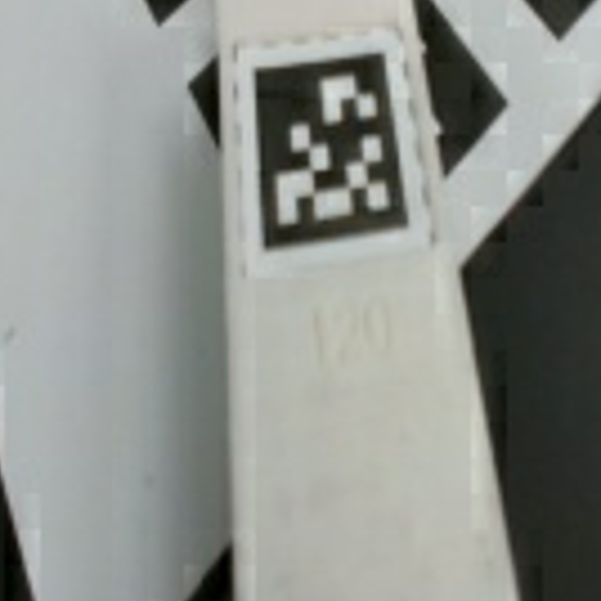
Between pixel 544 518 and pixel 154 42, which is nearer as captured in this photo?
pixel 544 518

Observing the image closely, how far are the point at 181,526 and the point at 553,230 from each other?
7.2 centimetres

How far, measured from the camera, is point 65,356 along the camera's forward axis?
135 millimetres

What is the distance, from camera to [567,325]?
4.72 inches

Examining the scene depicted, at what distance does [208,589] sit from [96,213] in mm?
55

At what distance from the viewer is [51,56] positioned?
165mm

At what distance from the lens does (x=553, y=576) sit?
10.6 centimetres

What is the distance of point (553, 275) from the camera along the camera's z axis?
0.123 meters

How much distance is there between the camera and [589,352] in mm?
117

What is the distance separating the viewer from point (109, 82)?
159mm

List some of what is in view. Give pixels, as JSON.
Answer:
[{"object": "black-and-white square tag", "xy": [320, 150]}, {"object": "upright white leg", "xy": [356, 441]}]

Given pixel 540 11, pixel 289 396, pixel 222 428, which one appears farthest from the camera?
pixel 540 11

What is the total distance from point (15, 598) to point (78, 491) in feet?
0.044

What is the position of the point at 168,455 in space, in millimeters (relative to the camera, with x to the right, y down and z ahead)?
(-23, 15, 124)

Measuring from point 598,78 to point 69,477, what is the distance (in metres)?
0.108

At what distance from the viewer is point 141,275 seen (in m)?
0.139

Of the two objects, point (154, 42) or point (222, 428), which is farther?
point (154, 42)

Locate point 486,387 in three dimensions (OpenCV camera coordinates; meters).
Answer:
(0.031, 0.008, 0.118)
